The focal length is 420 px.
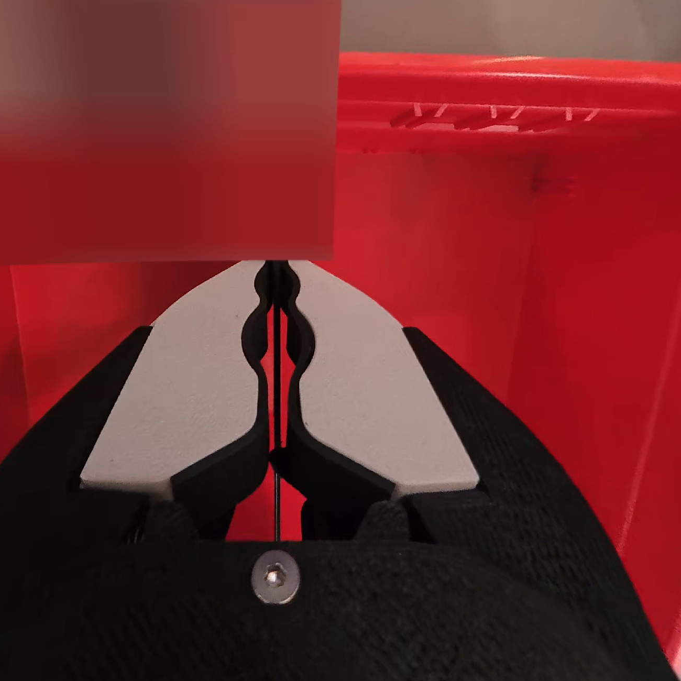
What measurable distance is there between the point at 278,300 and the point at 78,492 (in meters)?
0.074

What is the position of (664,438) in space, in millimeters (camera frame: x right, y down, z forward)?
(115, 32, 180)

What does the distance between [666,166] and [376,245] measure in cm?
11.0

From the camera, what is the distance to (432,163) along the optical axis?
0.202 m

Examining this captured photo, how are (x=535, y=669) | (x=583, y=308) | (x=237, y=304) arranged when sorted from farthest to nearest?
1. (x=583, y=308)
2. (x=237, y=304)
3. (x=535, y=669)

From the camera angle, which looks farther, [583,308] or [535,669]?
[583,308]

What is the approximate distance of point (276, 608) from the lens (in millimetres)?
51

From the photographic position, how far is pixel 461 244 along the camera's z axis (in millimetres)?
220

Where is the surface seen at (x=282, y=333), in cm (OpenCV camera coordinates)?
(-3.4, -0.6, 23.1)

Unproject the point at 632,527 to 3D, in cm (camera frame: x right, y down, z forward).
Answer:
(11.4, 7.1, 20.2)

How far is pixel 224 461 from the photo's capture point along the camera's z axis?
0.225 feet

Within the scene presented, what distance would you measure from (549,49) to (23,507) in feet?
0.829

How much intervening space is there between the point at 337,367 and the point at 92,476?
0.047 meters

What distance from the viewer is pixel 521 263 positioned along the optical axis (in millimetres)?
230

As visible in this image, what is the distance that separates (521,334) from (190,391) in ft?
0.675

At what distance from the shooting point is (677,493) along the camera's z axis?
0.180m

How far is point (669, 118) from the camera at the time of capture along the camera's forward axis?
0.464 feet

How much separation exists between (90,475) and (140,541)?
0.044 feet

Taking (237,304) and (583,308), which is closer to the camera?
(237,304)

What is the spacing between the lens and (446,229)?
8.47 inches

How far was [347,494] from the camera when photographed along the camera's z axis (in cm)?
7.4

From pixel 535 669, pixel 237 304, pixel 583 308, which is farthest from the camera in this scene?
pixel 583 308
